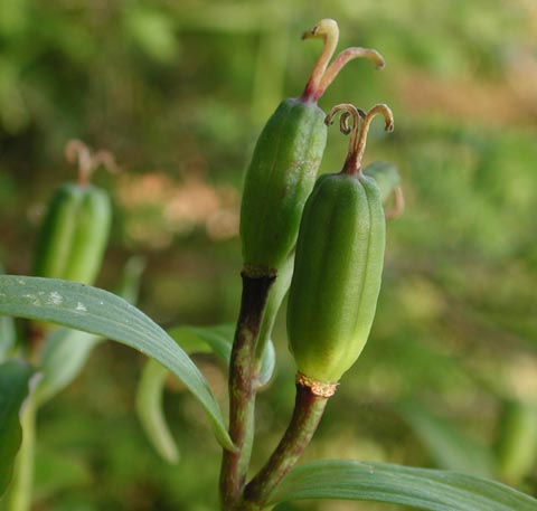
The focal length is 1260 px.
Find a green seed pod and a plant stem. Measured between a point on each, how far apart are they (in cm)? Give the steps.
Green seed pod: at (337, 264), depth: about 17.8 cm
Plant stem: at (243, 388), depth: about 19.3 cm
Offset across the image: about 2.3 cm
Depth offset = 19.3 - 17.8 = 1.5 cm
Distance = sqrt(offset across the image^2 + depth offset^2) = sqrt(2.3^2 + 1.5^2) = 2.7 cm
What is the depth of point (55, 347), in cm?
26.4
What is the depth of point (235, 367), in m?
0.193
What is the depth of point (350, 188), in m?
0.180
